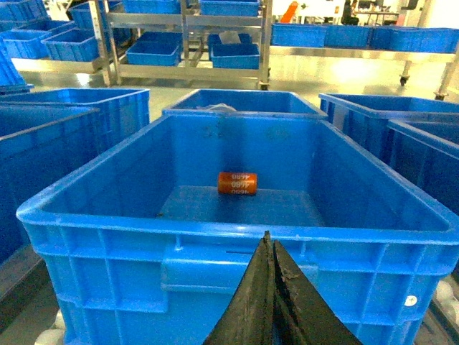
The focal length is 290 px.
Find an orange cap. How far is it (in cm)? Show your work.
Position in the image: (237, 183)
Edges: (218, 184), (257, 184)
Size in the image = 257 − 218 = 39 px
Physical size ≈ 7.7 cm
Distance = focal length × physical size / size in the image = 290 × 7.7 / 39 = 57.3 cm
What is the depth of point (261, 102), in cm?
101.5
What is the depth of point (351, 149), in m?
0.397
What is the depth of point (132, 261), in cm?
20.8
